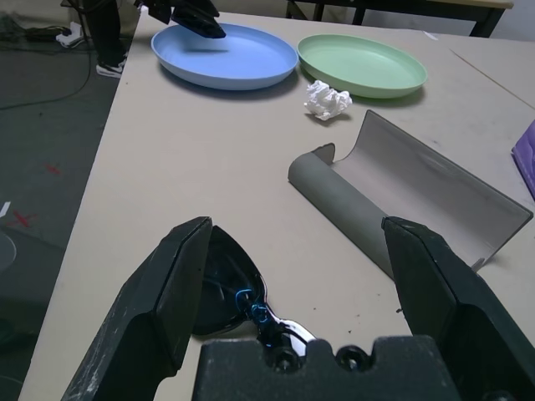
> How far does the camera sit from the green plate at (359, 66)? A rough figure will do.
Estimated at 49 cm.
> I'd like the distance from the camera to the tissue at (326, 104). A rough figure will do.
I'd say 36 cm.
> Planning a pinch grasp: is the tissue at (326, 104) narrower than the 2 cm finger gap? (Y/N)
N
